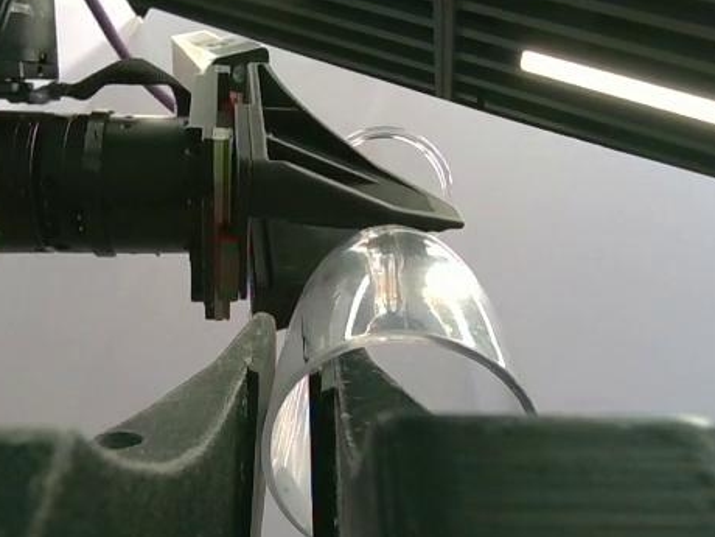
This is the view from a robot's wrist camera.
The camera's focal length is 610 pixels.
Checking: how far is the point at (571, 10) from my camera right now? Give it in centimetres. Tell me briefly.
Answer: The point at (571, 10) has a depth from the camera of 210.0 cm.
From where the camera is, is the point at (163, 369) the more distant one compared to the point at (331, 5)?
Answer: nope
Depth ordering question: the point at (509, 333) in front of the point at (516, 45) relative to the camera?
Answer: yep
